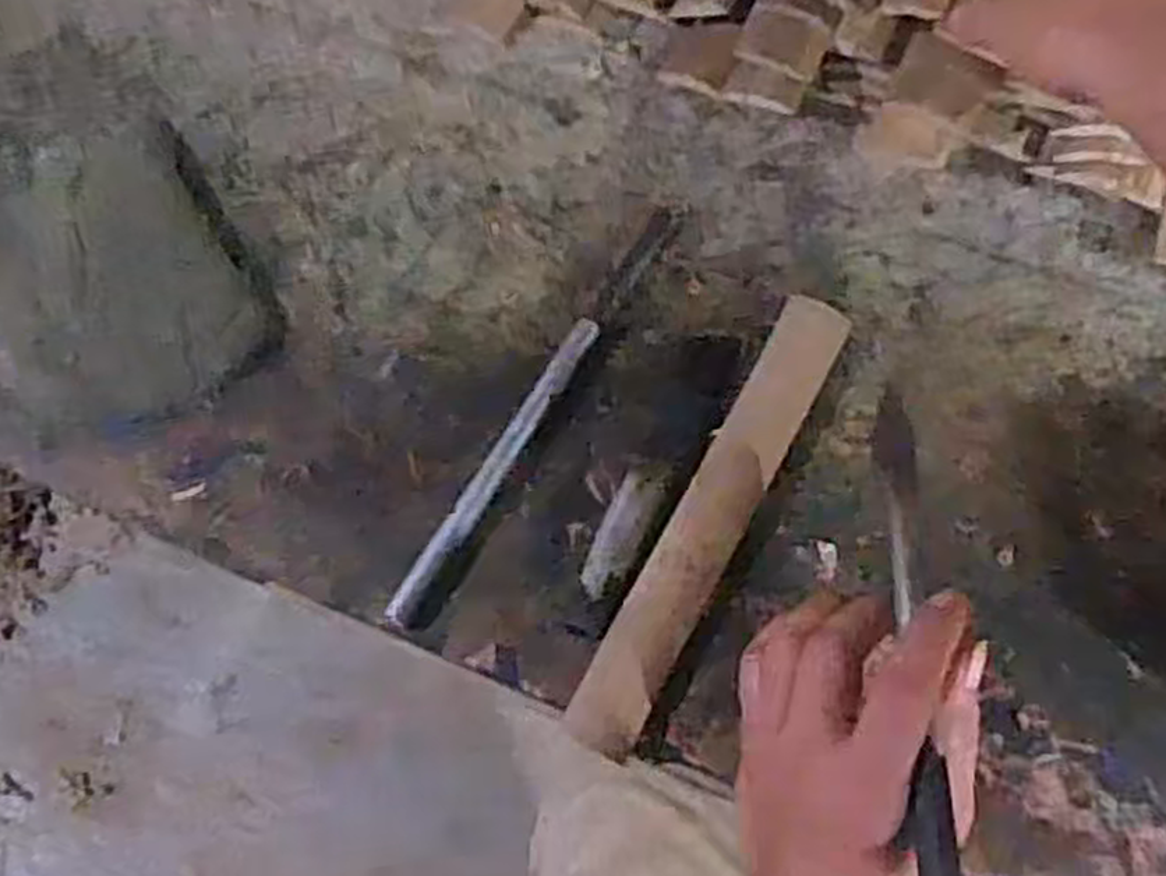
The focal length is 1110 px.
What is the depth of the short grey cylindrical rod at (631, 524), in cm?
50.1
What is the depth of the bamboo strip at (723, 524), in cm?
50.5
